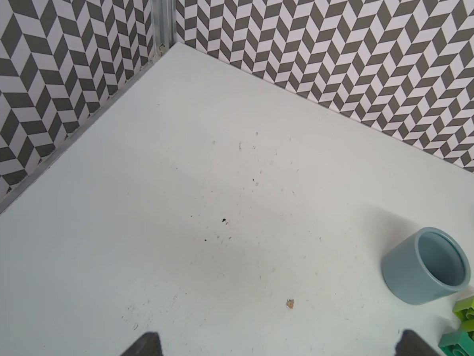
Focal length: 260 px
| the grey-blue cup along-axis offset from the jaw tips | 17 cm |
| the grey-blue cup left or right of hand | right |
